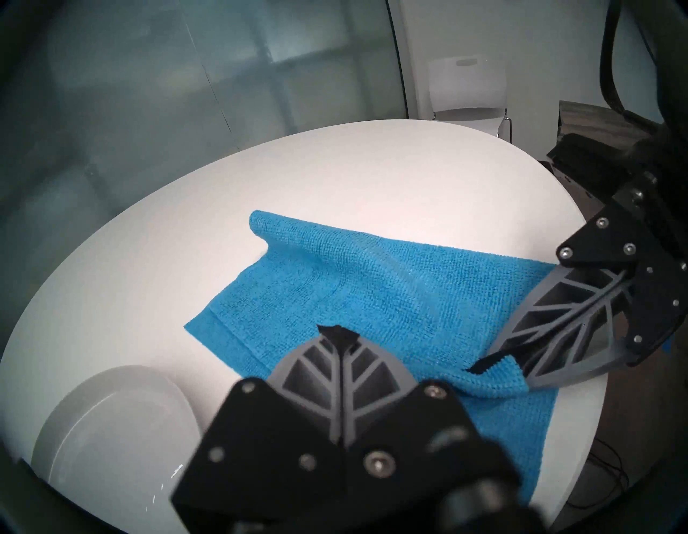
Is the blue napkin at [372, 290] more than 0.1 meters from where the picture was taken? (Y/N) Y
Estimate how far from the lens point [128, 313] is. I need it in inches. 9.2 inches
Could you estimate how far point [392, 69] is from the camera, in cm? 152.7 centimeters
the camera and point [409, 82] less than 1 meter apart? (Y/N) N
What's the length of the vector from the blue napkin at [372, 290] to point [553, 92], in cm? 191.3 centimeters
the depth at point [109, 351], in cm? 19.8 centimeters
